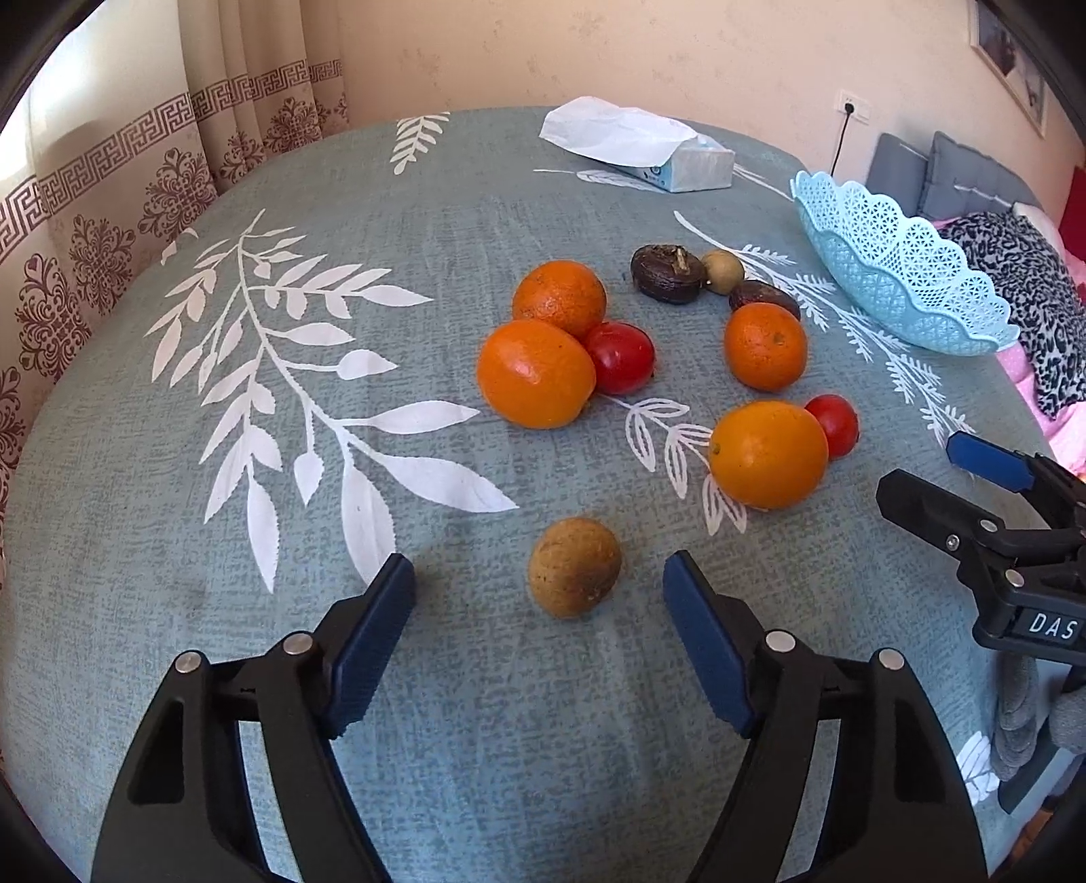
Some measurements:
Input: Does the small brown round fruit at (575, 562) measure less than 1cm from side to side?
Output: No
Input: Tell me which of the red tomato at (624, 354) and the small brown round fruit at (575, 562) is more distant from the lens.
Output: The red tomato
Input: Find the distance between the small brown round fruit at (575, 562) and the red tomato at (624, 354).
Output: Approx. 8.1cm
